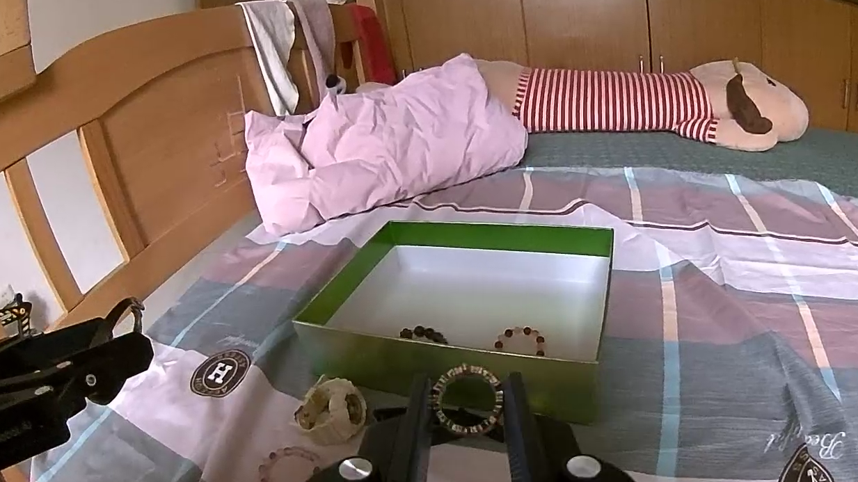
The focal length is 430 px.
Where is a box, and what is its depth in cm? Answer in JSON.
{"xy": [467, 282], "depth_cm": 51.6}
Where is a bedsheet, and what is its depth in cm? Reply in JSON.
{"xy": [784, 341], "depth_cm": 31.7}
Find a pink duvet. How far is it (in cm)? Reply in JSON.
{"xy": [433, 131], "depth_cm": 76.6}
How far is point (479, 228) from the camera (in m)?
0.493
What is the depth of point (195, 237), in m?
0.647
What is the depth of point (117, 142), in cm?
46.4
